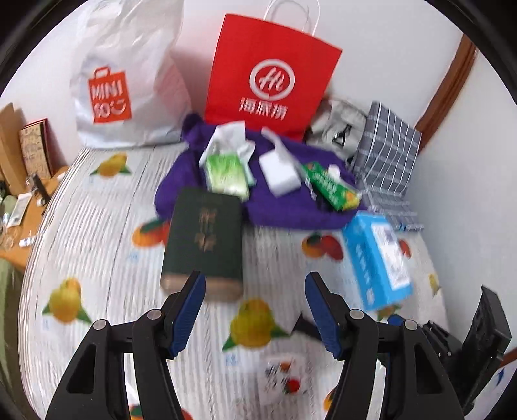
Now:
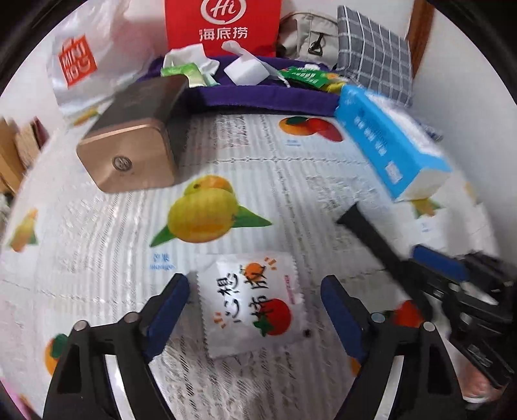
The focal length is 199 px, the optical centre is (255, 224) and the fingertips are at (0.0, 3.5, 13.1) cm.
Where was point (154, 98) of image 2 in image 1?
[226, 247]
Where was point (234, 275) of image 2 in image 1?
[274, 368]
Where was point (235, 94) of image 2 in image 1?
[274, 215]
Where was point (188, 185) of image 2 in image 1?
[241, 305]
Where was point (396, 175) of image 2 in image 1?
[371, 298]
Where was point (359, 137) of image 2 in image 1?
[354, 260]
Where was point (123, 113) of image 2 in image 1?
[200, 255]
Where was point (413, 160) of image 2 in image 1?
[385, 295]
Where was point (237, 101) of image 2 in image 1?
[275, 223]
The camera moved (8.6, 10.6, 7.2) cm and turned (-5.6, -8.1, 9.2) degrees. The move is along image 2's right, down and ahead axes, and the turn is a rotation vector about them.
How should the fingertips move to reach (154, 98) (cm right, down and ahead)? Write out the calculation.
Same point in image 1: (226, 247)
Lens distortion: too large to triangulate
Depth by eye ≈ 12.4 cm
Right of the camera ≈ -8.3 cm
Down from the camera ≈ -10.4 cm
Offset = (right, down, depth) - fingertips = (-8.3, -10.4, 12.4) - (0.0, 3.5, 13.1) = (-8.3, -13.9, -0.7) cm
Between the fingers? no
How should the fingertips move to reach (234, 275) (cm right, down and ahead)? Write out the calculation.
Same point in image 1: (274, 368)
Lens distortion: too large to triangulate
Depth by eye ≈ 12.2 cm
Right of the camera = (x - centre x) · depth / focal length = (234 - 255) · 12.2 / 199 = -1.3 cm
Down from the camera = (y - centre y) · depth / focal length = (275 - 224) · 12.2 / 199 = 3.1 cm
Offset = (right, down, depth) - fingertips = (-1.3, 3.1, 12.2) - (0.0, 3.5, 13.1) = (-1.3, -0.4, -0.9) cm
Between the fingers? yes
